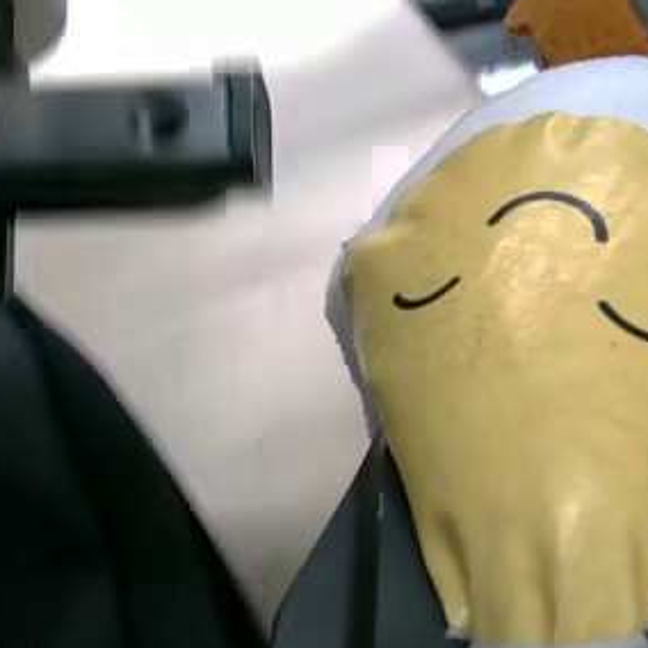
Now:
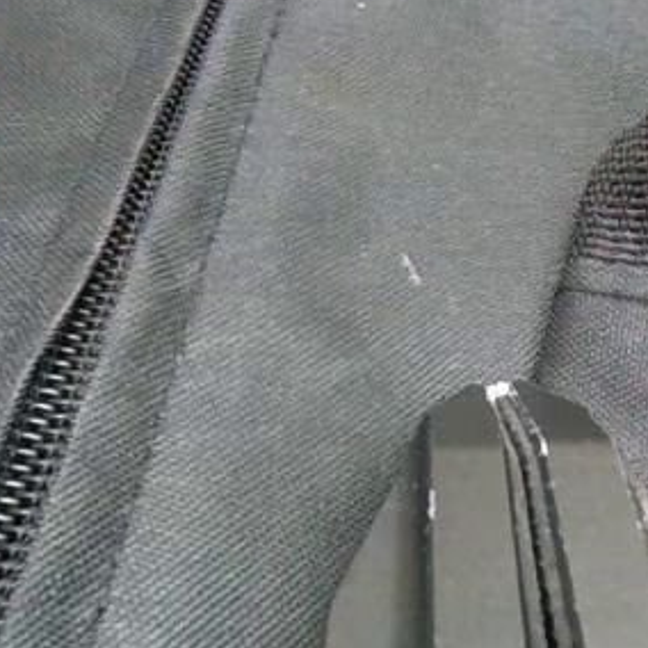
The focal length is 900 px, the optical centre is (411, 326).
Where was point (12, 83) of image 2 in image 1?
out of view
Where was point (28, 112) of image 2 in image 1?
out of view
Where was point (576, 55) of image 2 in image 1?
out of view
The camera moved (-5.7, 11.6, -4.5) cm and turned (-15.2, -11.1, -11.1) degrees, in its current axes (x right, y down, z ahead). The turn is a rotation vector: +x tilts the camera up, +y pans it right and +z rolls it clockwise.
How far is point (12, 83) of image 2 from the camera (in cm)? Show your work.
Match in image 1: out of view, so can't triangulate
Depth ≈ 12.8 cm
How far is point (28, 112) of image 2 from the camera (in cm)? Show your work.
Match in image 1: out of view, so can't triangulate
Depth ≈ 12.4 cm
